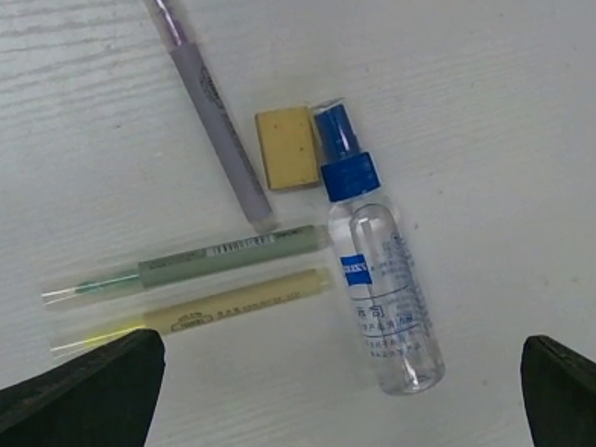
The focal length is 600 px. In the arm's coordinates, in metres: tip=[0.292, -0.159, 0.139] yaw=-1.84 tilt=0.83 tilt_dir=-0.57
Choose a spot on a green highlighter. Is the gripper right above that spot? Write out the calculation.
Green highlighter: at (131, 278)
Going straight down, the gripper lands at: (266, 290)
Offset right in the image ≈ -0.056 m
Offset up in the image ≈ 0.006 m
Image right, in the arm's axes = (cos(yaw), sin(yaw)) = (cos(-1.84), sin(-1.84)) = (-0.266, -0.964)
Image up, in the arm's axes = (-sin(yaw), cos(yaw)) = (0.964, -0.266)
Move = offset right · image right + offset up · image up = -0.056 · (-0.266, -0.964) + 0.006 · (0.964, -0.266) = (0.021, 0.052) m
Target = tip + move = (0.292, -0.159) + (0.021, 0.052) = (0.313, -0.107) m
Length of the move = √(0.021² + 0.052²) = 0.056 m
Lined up (within 0.02 m)? 0.056 ≥ 0.02, so no
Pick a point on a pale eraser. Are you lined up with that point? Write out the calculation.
Pale eraser: at (286, 139)
Going straight down, the gripper lands at: (266, 290)
Offset right in the image ≈ 0.008 m
Offset up in the image ≈ 0.064 m
Image right, in the arm's axes = (cos(yaw), sin(yaw)) = (cos(-1.84), sin(-1.84)) = (-0.266, -0.964)
Image up, in the arm's axes = (-sin(yaw), cos(yaw)) = (0.964, -0.266)
Move = offset right · image right + offset up · image up = 0.008 · (-0.266, -0.964) + 0.064 · (0.964, -0.266) = (0.060, -0.025) m
Target = tip + move = (0.292, -0.159) + (0.060, -0.025) = (0.352, -0.184) m
Length of the move = √(0.060² + (-0.025)²) = 0.065 m
Lined up (within 0.02 m)? 0.065 ≥ 0.02, so no
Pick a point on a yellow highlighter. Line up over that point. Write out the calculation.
Yellow highlighter: at (250, 298)
Going straight down, the gripper lands at: (266, 290)
Offset right in the image ≈ -0.007 m
Offset up in the image ≈ -0.003 m
Image right, in the arm's axes = (cos(yaw), sin(yaw)) = (cos(-1.84), sin(-1.84)) = (-0.266, -0.964)
Image up, in the arm's axes = (-sin(yaw), cos(yaw)) = (0.964, -0.266)
Move = offset right · image right + offset up · image up = -0.007 · (-0.266, -0.964) + (-0.003) · (0.964, -0.266) = (-0.001, 0.008) m
Target = tip + move = (0.292, -0.159) + (-0.001, 0.008) = (0.291, -0.151) m
Length of the move = √((-0.001)² + 0.008²) = 0.008 m
Lined up already (within 0.02 m)? 0.008 < 0.02, so yes
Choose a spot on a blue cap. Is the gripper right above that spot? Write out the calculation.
Blue cap: at (347, 169)
Going straight down, the gripper lands at: (266, 290)
Offset right in the image ≈ 0.031 m
Offset up in the image ≈ 0.052 m
Image right, in the arm's axes = (cos(yaw), sin(yaw)) = (cos(-1.84), sin(-1.84)) = (-0.266, -0.964)
Image up, in the arm's axes = (-sin(yaw), cos(yaw)) = (0.964, -0.266)
Move = offset right · image right + offset up · image up = 0.031 · (-0.266, -0.964) + 0.052 · (0.964, -0.266) = (0.042, -0.044) m
Target = tip + move = (0.292, -0.159) + (0.042, -0.044) = (0.334, -0.203) m
Length of the move = √(0.042² + (-0.044)²) = 0.061 m
Lined up (within 0.02 m)? 0.061 ≥ 0.02, so no
